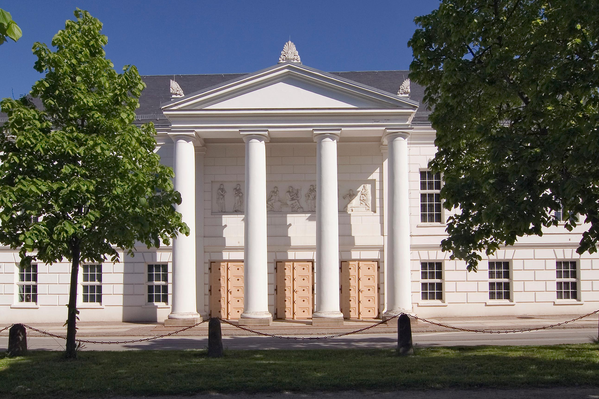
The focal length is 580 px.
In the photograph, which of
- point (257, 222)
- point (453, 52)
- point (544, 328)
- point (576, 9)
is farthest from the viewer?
point (257, 222)

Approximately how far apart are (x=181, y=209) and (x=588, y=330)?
15.8 metres

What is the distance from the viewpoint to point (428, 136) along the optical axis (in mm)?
26418

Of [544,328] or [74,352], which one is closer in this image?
[74,352]

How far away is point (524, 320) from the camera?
24.0m

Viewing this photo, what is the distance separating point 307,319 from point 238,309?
3.11 meters

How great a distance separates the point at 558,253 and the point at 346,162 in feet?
34.3

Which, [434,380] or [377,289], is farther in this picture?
[377,289]

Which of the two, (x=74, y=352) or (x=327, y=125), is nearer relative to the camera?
(x=74, y=352)

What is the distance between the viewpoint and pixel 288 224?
25828 millimetres

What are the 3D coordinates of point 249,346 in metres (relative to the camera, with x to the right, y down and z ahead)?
(-1.46, 4.29, 16.86)

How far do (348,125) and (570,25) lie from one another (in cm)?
1365

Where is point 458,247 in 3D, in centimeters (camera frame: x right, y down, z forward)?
(333, 100, 1215)

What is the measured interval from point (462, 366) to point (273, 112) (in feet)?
47.8

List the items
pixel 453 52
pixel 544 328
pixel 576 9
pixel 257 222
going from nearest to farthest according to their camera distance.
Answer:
pixel 576 9, pixel 453 52, pixel 544 328, pixel 257 222

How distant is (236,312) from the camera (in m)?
25.5

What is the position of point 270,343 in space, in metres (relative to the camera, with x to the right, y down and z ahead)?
(-0.90, 4.42, 17.74)

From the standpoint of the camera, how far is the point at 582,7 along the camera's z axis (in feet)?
32.3

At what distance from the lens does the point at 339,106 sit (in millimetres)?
23539

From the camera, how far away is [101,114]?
13.2 m

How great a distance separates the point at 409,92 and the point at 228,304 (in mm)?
12152

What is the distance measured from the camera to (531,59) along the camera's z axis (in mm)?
11042

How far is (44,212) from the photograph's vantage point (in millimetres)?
12969
